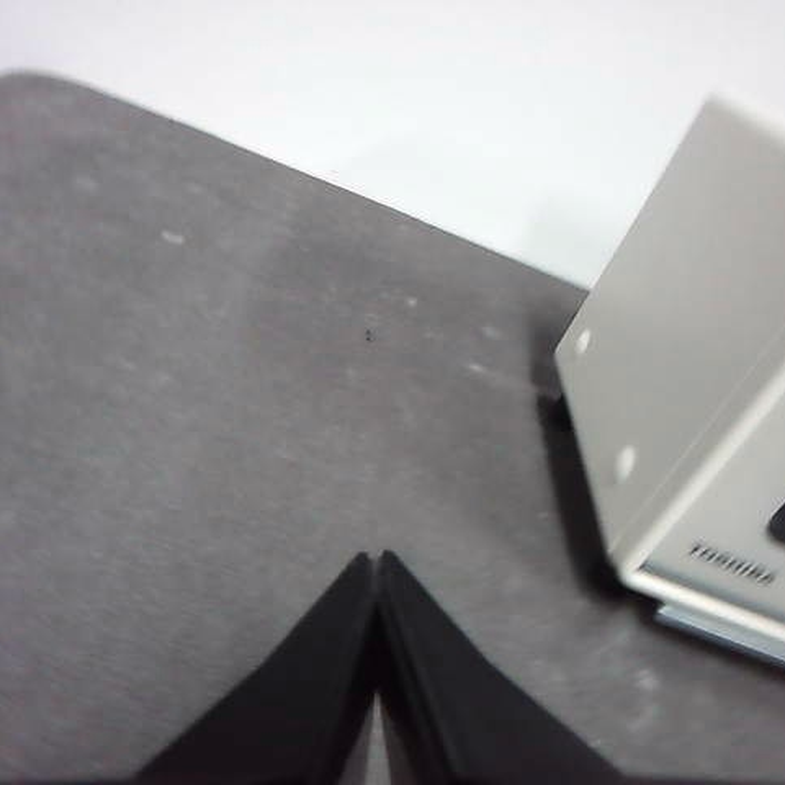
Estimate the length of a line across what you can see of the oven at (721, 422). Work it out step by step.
Physical size: about 27.0 cm
Endpoints: (721, 103), (721, 641)
Size in the image = 641 - 103 = 538 px
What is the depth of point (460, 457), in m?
0.402
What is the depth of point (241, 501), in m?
0.309
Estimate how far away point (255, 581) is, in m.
0.278
